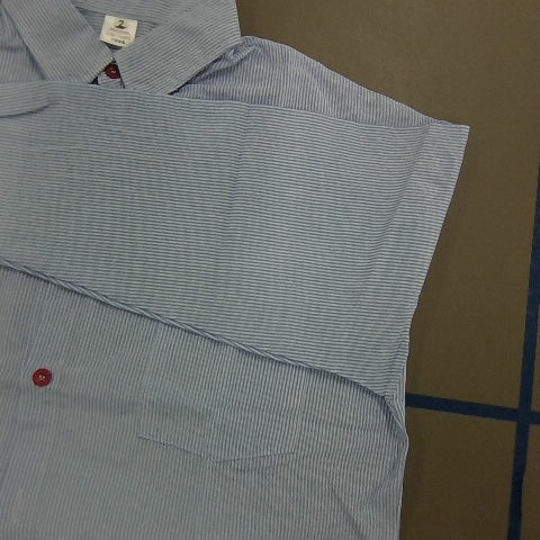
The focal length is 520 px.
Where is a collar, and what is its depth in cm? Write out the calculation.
Position in the image: (191, 33)
Endpoints: (27, 46), (231, 46)
Apparent span = 231 - 27 = 204 px
Physical span ≈ 15.7 cm
Distance = focal length · physical span / apparent span = 520 · 15.7 / 204 = 40.0 cm
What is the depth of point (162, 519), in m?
0.363
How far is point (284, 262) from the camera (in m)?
0.394
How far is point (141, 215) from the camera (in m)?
0.395
